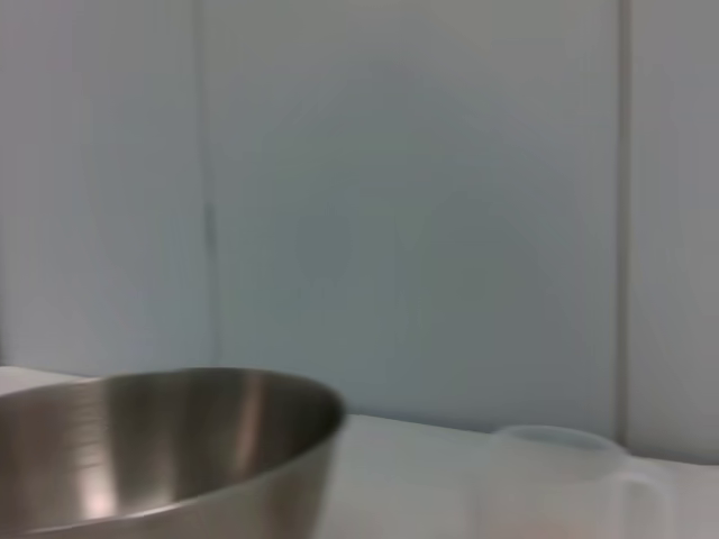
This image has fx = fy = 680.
The cup at column 563, row 476 is how far from the camera, in cm? Roughly is fine. Number only. Answer: 47
i need the depth for the spot at column 69, row 32
Use cm. Roughly is fine. Number only. Answer: 79
60 cm — is the spot at column 39, row 226 closer than that to the camera? Answer: No
What's the camera depth reading for the spot at column 495, row 469, in cm? Roughly is fine. Number only. Answer: 49
Is it the spot at column 507, row 514 or the spot at column 479, row 448 that's farther from the camera? Answer: spot at column 479, row 448
How far is the spot at column 688, row 439 from where the picture was taken, in cm? Roughly is fine. Number only. Answer: 49
